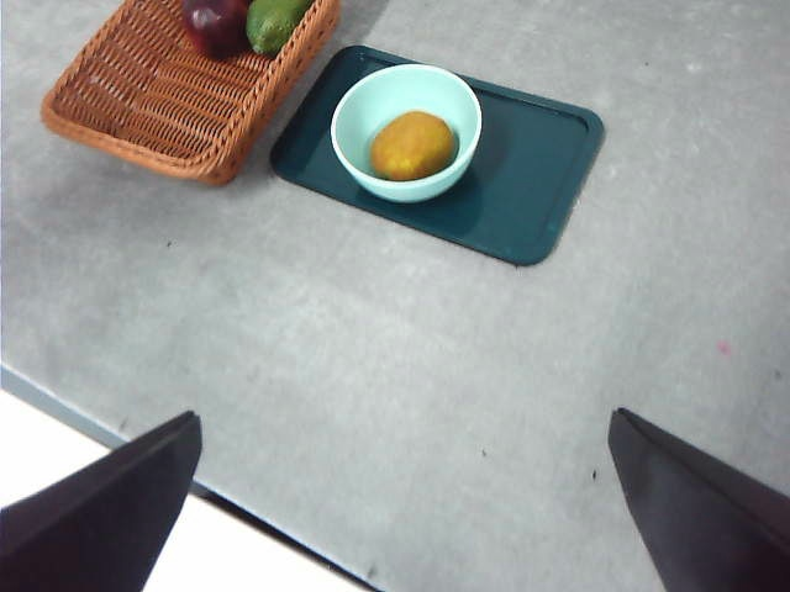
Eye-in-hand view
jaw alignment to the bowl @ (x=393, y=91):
0.4 inches left, then 2.4 inches up
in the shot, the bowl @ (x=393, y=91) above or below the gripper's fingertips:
above
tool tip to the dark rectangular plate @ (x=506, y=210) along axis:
13.9 inches
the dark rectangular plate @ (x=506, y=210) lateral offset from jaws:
3.3 inches right
